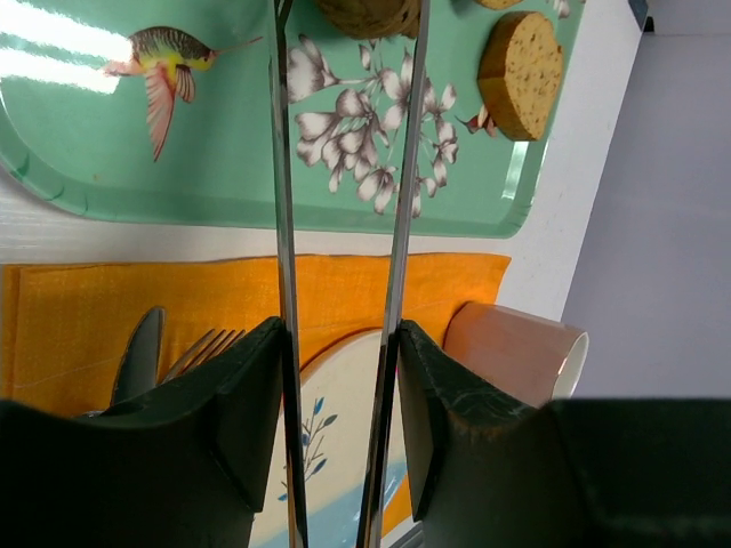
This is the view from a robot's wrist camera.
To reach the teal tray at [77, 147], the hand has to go left.
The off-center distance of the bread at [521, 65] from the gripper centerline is 13 centimeters to the right.
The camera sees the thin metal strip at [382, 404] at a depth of 13 centimeters.
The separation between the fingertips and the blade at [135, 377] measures 11 centimeters.
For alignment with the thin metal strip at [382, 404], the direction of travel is right.
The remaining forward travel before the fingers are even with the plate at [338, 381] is 6 centimeters.
